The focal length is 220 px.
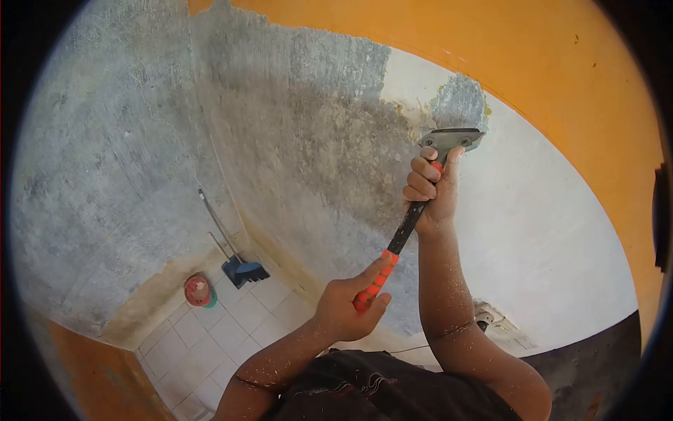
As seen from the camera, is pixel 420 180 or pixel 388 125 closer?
pixel 420 180

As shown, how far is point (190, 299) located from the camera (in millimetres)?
1358

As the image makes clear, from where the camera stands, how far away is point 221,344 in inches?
56.67

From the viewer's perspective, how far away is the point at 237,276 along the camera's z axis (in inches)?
69.31

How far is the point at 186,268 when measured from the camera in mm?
1427

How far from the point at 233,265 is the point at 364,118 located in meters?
1.884

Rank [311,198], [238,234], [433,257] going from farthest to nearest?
[238,234] → [311,198] → [433,257]

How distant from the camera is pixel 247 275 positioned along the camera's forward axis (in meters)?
1.804

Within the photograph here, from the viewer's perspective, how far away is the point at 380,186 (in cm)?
46.4

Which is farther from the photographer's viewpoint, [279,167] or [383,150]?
[279,167]

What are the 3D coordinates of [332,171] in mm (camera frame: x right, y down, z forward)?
(-19, -115, 541)

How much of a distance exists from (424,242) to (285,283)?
178.8 cm

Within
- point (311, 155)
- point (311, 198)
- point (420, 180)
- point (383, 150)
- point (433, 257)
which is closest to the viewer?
point (420, 180)

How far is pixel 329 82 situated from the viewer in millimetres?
361

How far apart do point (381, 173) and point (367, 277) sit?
0.247 metres

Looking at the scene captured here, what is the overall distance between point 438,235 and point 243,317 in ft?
5.967

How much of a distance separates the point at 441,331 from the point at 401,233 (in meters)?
0.199

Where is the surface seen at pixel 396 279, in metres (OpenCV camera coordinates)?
(0.180, 0.199, 0.656)

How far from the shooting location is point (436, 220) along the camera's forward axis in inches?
10.65

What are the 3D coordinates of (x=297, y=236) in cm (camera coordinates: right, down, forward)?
(-20.2, 9.1, 100.1)

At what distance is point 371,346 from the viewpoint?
133.4 centimetres

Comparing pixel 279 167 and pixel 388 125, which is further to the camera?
pixel 279 167

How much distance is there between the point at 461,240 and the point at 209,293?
1.868 metres
